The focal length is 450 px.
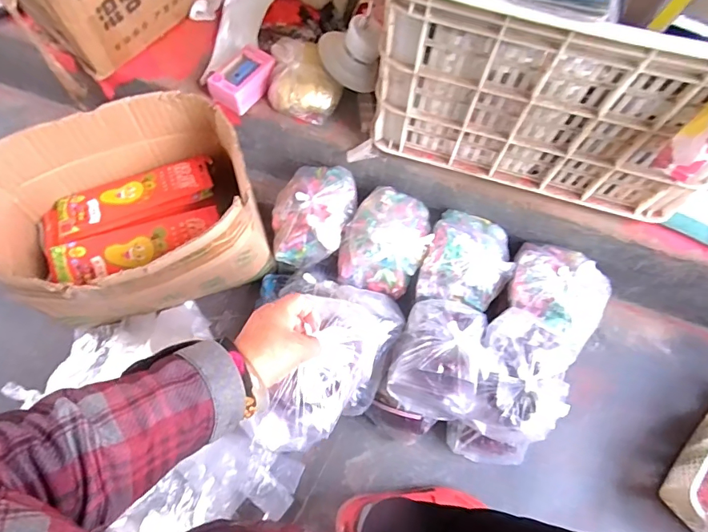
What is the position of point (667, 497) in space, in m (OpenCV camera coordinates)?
(0.504, 0.371, 0.716)

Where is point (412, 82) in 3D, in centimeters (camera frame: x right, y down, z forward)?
(7.7, -23.9, 58.2)

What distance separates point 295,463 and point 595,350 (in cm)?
56.8

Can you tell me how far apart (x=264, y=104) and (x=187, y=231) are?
26.0 centimetres

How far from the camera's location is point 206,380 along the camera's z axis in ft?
1.15

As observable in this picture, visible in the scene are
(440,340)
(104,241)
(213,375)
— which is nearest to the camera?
(213,375)

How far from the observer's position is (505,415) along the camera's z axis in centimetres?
61.3

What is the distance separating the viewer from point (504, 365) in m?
0.61

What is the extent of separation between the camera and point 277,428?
1.560 ft

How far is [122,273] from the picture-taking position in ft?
1.86

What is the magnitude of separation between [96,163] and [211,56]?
0.923ft

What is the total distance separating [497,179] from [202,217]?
0.48 metres

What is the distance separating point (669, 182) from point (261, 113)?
638 mm

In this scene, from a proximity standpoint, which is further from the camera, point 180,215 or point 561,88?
point 180,215

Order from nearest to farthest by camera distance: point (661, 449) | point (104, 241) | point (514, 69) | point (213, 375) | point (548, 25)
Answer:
point (213, 375) < point (548, 25) < point (514, 69) < point (104, 241) < point (661, 449)

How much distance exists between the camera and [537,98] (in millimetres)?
549

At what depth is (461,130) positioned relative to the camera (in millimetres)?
635

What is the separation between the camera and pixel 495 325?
2.165ft

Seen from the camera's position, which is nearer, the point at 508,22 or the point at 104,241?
the point at 508,22

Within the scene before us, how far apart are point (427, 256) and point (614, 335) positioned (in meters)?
0.42

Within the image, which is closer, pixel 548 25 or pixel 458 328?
pixel 548 25

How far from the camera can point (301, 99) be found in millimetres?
734

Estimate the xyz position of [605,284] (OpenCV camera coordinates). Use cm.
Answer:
(37.6, 2.8, 66.8)
